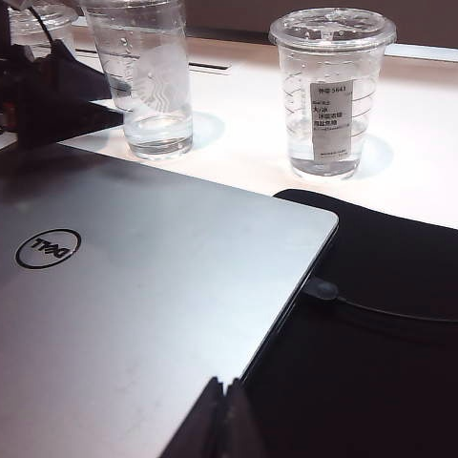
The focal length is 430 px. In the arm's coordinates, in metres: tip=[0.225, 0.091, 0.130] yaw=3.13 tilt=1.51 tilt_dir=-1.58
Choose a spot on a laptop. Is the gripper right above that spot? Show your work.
Laptop: pixel (123, 281)
Spot straight below the gripper: below the image
Gap right in the image ≈ -0.080 m
Gap up in the image ≈ 0.132 m
Image right, in the arm's axes = (cos(yaw), sin(yaw)) = (cos(3.13), sin(3.13)) = (-1.000, 0.012)
Image up, in the arm's axes = (-sin(yaw), cos(yaw)) = (-0.012, -1.000)
Move = gap right × image right + gap up × image up = -0.080 × (-1.000, 0.012) + 0.132 × (-0.012, -1.000) = (0.078, -0.133) m
Target = tip + move = (0.225, 0.091) + (0.078, -0.133) = (0.303, -0.042) m
Distance to move = √(0.078² + (-0.133)²) = 0.154 m
Lined up (within 0.02 m)? 0.154 ≥ 0.02, so no
